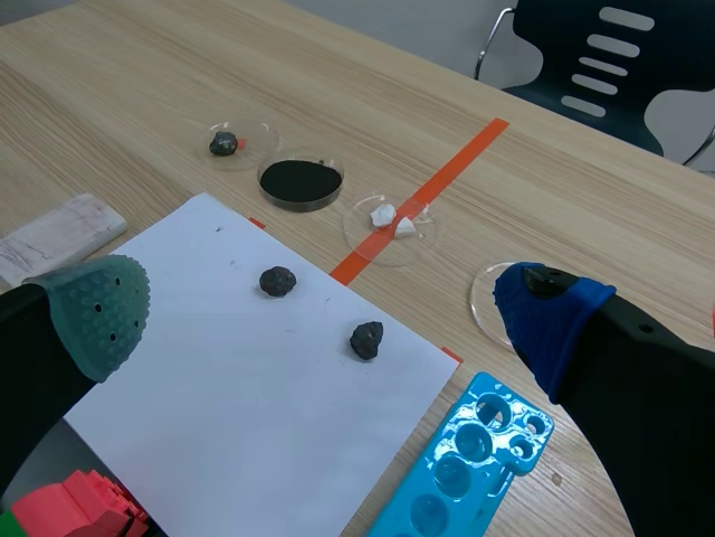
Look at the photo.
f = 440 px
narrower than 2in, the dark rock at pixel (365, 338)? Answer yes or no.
yes

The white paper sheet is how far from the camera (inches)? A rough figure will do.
The depth at the white paper sheet is 12in.

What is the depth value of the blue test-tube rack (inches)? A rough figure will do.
Measured from the camera, the blue test-tube rack is 9in away.

